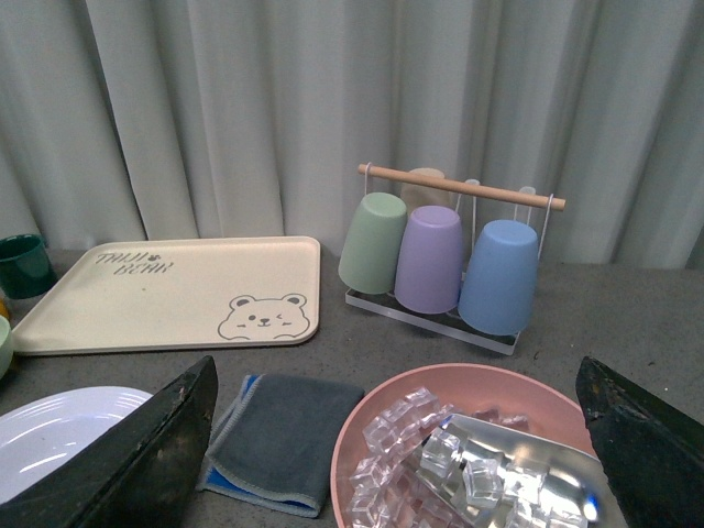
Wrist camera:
### How far should the hand move laterally to line up with the white plate at (47, 431)?
29 cm left

### Along the line the hand is pointing, how far ahead of the fingertips does the white plate at (47, 431) lie?
Approximately 19 cm

